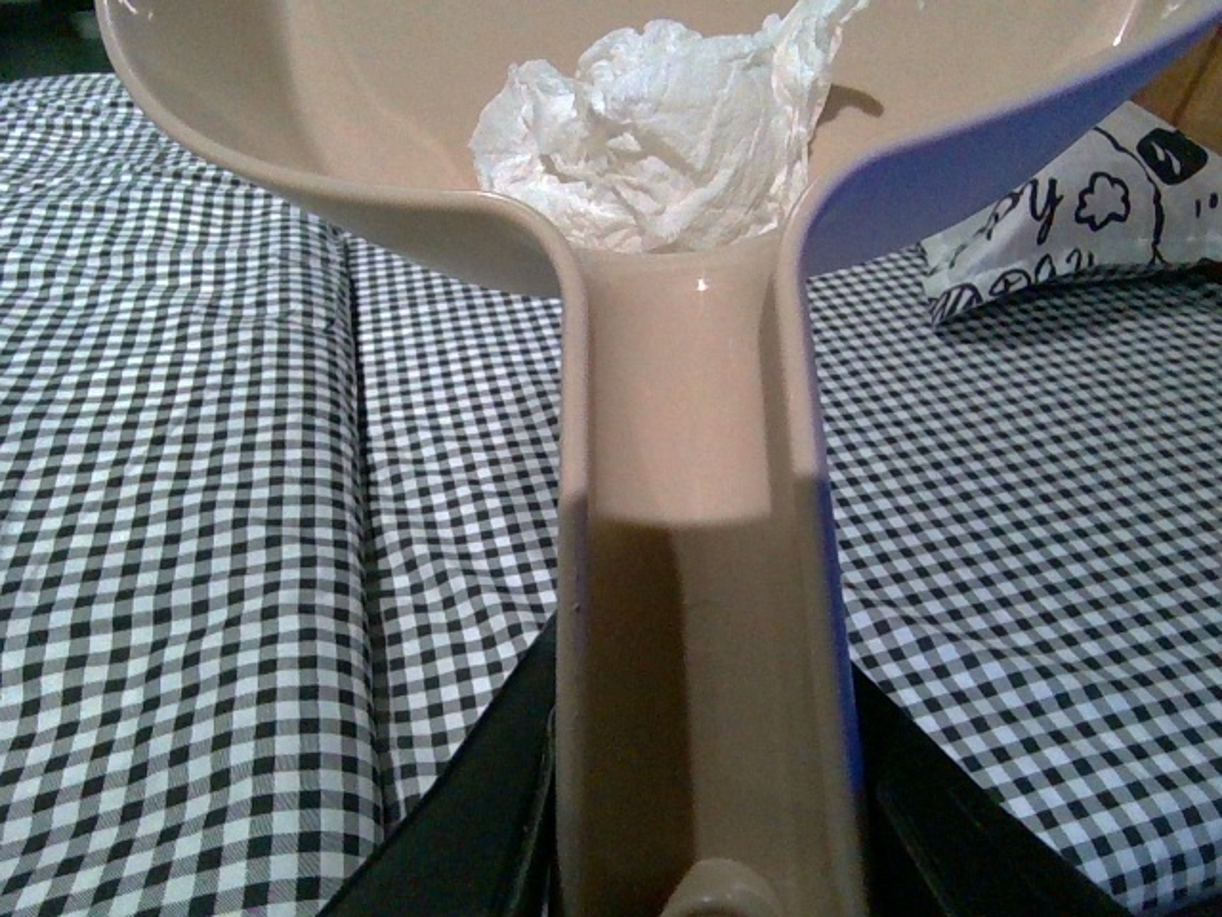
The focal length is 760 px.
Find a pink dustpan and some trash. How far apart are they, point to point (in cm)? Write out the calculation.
Pink dustpan: at (697, 556), depth ≈ 9.4 cm
Trash: at (652, 144), depth ≈ 14.1 cm
Gap in the image plane ≈ 7.1 cm
Depth gap = 14.1 - 9.4 = 4.7 cm
Distance = sqrt(gap in the image plane^2 + depth gap^2) = sqrt(7.1^2 + 4.7^2) = 8.5 cm
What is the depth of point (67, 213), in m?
0.828
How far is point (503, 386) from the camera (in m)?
0.760
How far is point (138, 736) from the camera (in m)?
0.398
